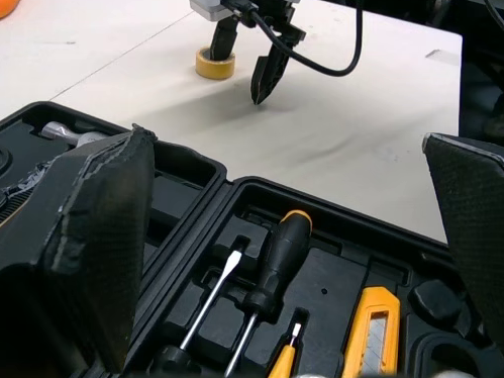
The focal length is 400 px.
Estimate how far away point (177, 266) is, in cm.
23.4
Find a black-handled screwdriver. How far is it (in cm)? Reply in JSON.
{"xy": [286, 254], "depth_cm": 24.7}
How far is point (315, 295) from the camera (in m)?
0.235
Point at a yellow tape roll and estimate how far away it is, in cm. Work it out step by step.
Pixel: (214, 70)
Opposite edges: (196, 61), (233, 65)
Size in pixels = √((233 - 196)² + (65 - 61)²) = 37 px
True size ≈ 4.3 cm
Depth = focal length × true size / size in pixels = 400 × 4.3 / 37 = 46.5 cm
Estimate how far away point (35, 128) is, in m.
0.336
